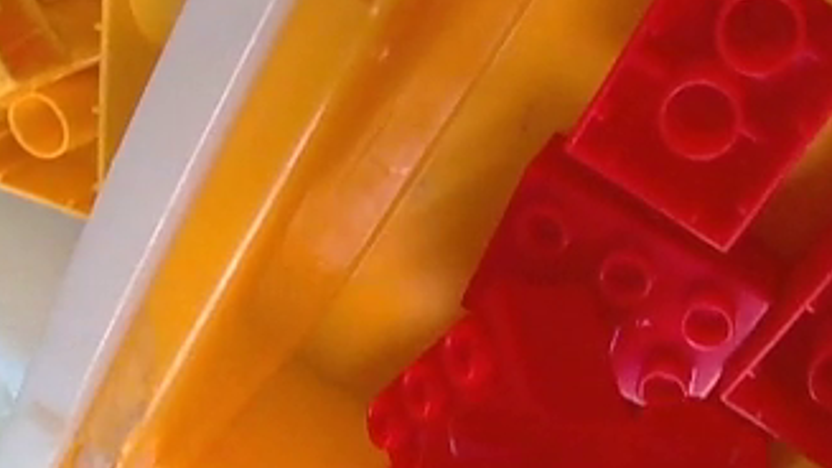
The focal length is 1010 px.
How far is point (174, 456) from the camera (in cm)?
17.7
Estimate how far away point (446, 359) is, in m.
0.165
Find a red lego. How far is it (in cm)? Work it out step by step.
Position in the image: (734, 69)
Opposite edges: (637, 30), (800, 152)
Apparent size = sqrt((800 - 637)^2 + (152 - 30)^2) = 204 px
Real size ≈ 3.1 cm
Depth = focal length * real size / apparent size = 1010 * 3.1 / 204 = 15.3 cm
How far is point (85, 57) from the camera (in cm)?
18.6
